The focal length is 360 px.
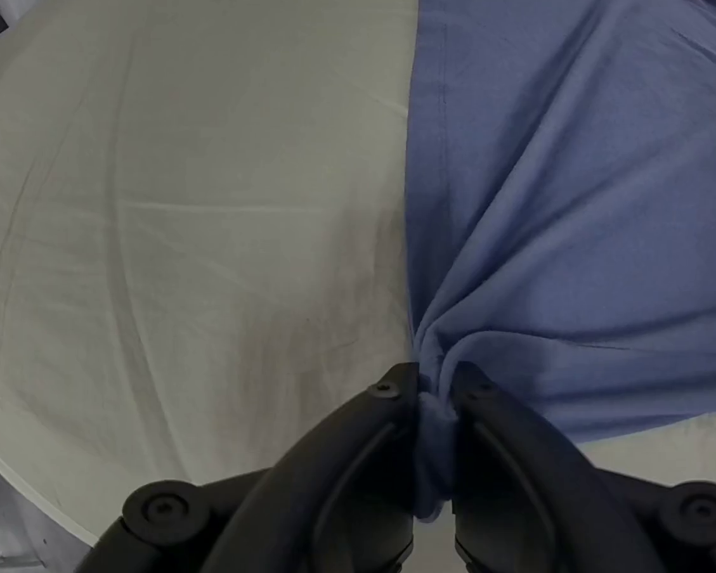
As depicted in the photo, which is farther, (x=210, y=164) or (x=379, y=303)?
(x=210, y=164)

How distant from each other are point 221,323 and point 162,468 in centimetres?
7.0

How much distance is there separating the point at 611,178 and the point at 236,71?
9.39 inches

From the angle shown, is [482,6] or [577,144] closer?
[577,144]

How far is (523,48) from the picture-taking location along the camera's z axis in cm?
18.4

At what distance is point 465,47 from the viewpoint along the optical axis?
0.19 metres

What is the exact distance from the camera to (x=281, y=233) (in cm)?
15.8

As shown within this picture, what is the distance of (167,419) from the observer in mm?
138

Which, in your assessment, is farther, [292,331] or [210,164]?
[210,164]

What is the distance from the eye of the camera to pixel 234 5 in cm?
23.2

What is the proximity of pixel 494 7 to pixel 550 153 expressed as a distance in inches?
5.84

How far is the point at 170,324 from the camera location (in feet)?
0.49

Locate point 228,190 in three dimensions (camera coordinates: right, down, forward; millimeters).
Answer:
(-65, -44, 168)

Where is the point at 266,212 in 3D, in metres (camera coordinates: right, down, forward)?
(-0.043, -0.033, 0.162)

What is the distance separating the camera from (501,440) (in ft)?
0.23

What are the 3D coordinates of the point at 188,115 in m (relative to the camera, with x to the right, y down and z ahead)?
(-0.109, -0.096, 0.190)

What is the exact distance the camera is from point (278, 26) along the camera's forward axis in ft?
0.70

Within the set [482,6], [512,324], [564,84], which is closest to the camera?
[512,324]

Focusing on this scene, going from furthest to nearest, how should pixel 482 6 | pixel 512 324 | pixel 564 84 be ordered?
pixel 482 6 > pixel 564 84 > pixel 512 324

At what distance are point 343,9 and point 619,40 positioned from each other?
0.22m

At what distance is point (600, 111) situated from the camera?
165 millimetres

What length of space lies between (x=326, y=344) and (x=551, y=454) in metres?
0.10

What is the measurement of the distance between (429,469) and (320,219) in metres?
0.11
